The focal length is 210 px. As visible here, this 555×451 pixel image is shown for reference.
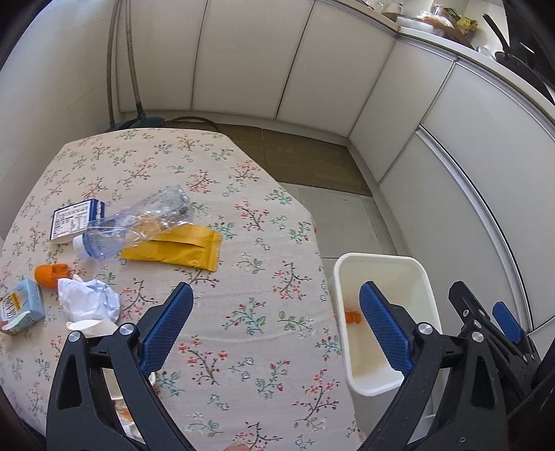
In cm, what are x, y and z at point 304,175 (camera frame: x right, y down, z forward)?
(10.9, -21.1, 85.6)

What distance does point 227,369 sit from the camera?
191mm

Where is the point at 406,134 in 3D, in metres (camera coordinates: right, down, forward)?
(0.480, -0.342, 0.634)

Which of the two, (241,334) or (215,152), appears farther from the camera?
(215,152)

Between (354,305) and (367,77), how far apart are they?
956 mm

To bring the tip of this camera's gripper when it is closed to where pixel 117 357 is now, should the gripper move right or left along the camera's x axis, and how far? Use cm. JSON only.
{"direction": "left", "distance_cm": 5.3}

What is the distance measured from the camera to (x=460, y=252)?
1.388 feet

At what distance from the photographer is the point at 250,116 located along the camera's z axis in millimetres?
922

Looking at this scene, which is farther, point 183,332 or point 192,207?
point 192,207

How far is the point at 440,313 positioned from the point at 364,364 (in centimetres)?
28.0

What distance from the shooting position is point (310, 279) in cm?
28.4

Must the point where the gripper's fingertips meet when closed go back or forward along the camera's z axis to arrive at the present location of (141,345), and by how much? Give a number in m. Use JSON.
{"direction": "back", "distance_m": 0.073}

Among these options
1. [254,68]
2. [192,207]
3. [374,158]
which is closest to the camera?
[192,207]

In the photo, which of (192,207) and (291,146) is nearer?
(192,207)

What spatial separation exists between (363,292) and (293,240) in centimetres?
21.8

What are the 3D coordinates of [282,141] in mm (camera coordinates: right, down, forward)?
(25, -413, 979)

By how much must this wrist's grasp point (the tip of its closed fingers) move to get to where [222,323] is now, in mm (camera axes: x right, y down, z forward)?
(-62, 76, 91)

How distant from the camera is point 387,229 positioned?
31.48 inches

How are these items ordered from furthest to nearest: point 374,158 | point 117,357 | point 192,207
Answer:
point 374,158 > point 192,207 > point 117,357

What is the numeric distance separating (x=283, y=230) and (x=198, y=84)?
0.819m

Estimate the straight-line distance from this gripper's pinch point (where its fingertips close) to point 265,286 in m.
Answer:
0.139

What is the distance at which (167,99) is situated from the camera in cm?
75.1

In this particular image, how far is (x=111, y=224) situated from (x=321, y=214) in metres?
0.650

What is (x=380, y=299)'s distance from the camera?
0.088m

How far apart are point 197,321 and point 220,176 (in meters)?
0.245

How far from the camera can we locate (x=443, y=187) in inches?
19.29

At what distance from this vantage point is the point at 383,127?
761 mm
